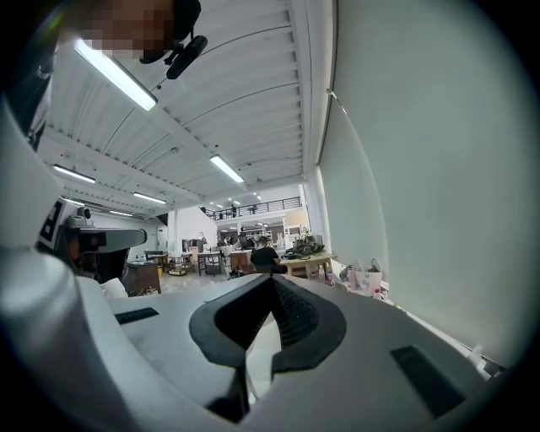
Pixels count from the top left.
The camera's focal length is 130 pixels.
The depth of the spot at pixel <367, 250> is 1.1 m.
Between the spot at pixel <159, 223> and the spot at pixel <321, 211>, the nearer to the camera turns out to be the spot at pixel <321, 211>.
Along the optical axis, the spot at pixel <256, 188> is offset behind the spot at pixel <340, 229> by 2.2 m.
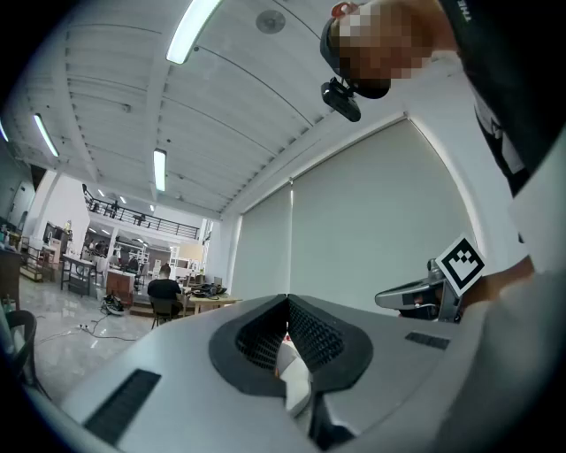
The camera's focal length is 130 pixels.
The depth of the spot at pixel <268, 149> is 1.8 m.
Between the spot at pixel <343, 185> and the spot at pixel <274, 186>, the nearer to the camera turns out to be the spot at pixel <343, 185>.
